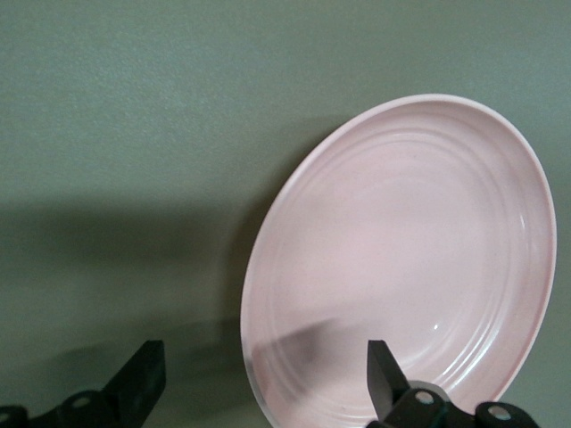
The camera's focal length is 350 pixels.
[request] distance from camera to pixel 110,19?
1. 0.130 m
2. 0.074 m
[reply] 1
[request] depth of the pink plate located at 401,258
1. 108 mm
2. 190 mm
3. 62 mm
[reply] 2
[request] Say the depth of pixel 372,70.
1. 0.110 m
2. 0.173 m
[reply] 2
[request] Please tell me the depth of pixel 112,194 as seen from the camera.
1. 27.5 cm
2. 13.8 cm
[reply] 2
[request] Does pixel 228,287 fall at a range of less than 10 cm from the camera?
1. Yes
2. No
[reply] 2
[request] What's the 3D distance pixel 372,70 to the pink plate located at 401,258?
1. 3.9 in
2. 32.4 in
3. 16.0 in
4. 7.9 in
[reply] 1
